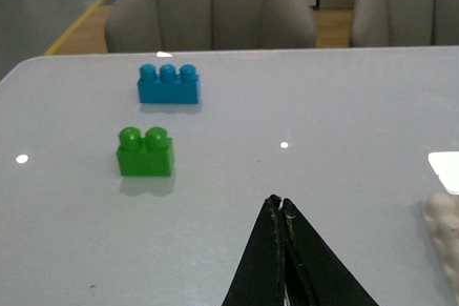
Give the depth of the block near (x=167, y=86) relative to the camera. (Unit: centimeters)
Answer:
66 centimeters.
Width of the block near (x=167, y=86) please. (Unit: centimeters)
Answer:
6 centimeters.
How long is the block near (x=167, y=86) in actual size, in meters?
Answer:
0.10 meters.
